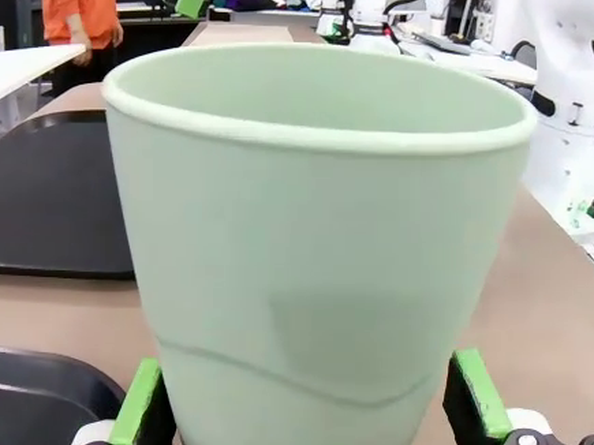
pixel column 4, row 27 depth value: 407 cm
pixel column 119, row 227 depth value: 35 cm
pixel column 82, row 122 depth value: 56 cm
